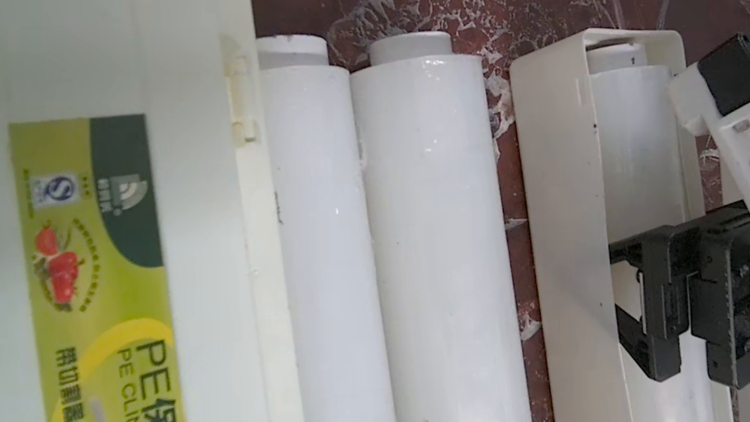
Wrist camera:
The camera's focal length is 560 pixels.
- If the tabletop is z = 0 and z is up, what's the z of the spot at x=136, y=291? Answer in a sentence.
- Measured up from the tabletop, the spot at x=136, y=291 is at 89 mm.
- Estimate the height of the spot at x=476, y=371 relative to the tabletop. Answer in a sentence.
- Measured up from the tabletop, the spot at x=476, y=371 is at 55 mm.
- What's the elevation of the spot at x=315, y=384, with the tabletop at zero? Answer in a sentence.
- Relative to the tabletop, the height of the spot at x=315, y=384 is 51 mm.
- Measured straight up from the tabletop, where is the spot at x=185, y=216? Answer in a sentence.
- Relative to the tabletop, the height of the spot at x=185, y=216 is 89 mm.
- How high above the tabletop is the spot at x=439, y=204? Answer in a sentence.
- Relative to the tabletop, the height of the spot at x=439, y=204 is 54 mm.
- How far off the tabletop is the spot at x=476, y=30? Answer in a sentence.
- Measured up from the tabletop, the spot at x=476, y=30 is at 0 mm.
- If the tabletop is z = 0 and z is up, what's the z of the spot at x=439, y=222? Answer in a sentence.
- Relative to the tabletop, the height of the spot at x=439, y=222 is 53 mm.
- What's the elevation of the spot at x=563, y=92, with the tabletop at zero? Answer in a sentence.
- Measured up from the tabletop, the spot at x=563, y=92 is at 42 mm.
